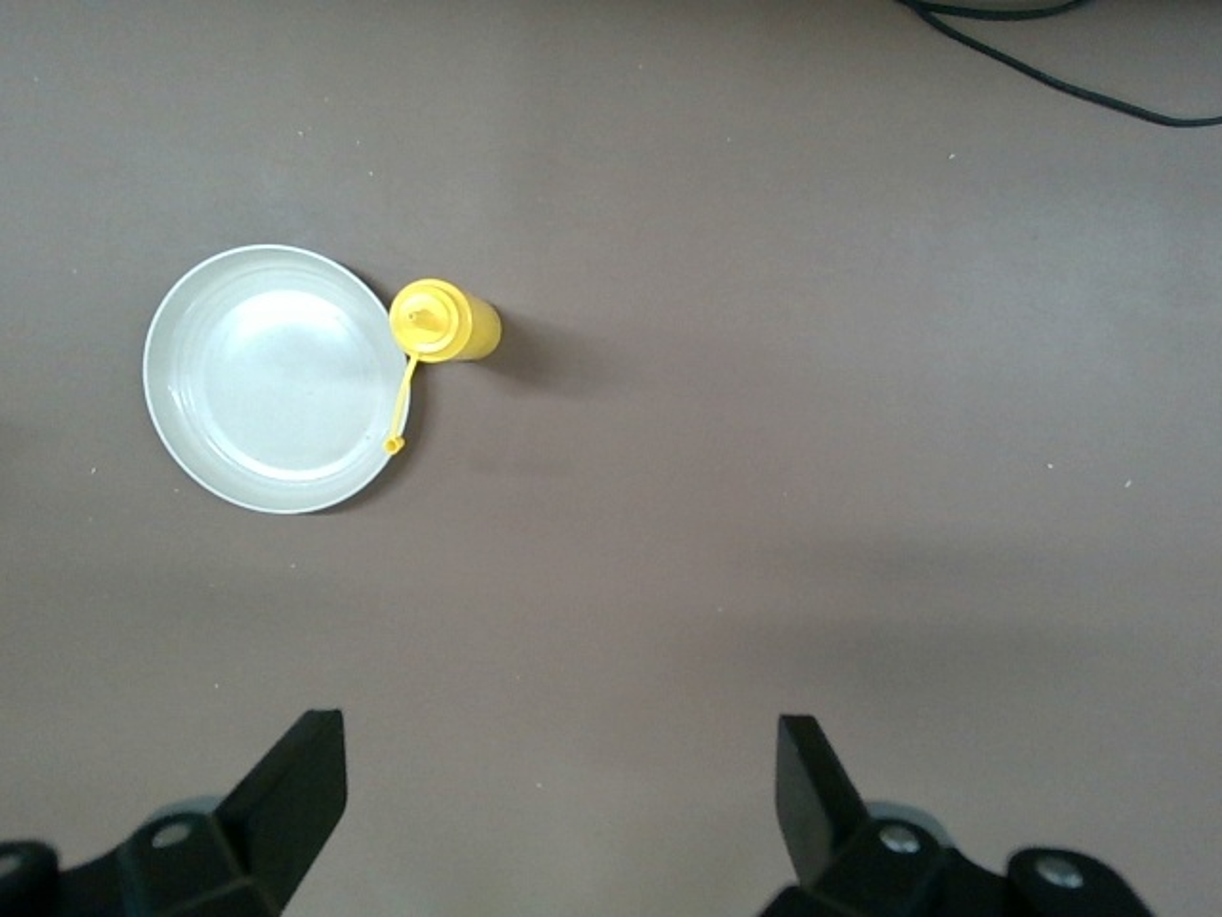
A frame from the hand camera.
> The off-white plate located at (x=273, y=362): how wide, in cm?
18.5 cm.
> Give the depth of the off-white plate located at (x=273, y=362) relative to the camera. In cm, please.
55.9 cm.
